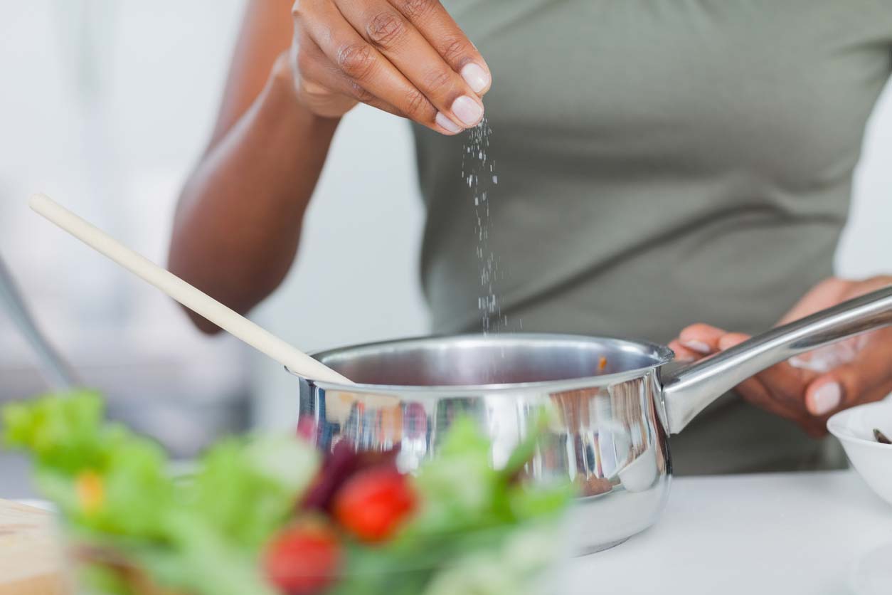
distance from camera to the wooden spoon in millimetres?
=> 673
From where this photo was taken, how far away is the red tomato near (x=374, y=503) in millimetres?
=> 425
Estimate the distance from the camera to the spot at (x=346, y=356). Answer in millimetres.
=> 742
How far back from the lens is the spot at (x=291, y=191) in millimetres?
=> 974
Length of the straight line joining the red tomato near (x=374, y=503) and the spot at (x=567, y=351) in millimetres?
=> 361
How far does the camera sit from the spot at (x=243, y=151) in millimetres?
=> 962
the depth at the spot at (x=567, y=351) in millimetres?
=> 772
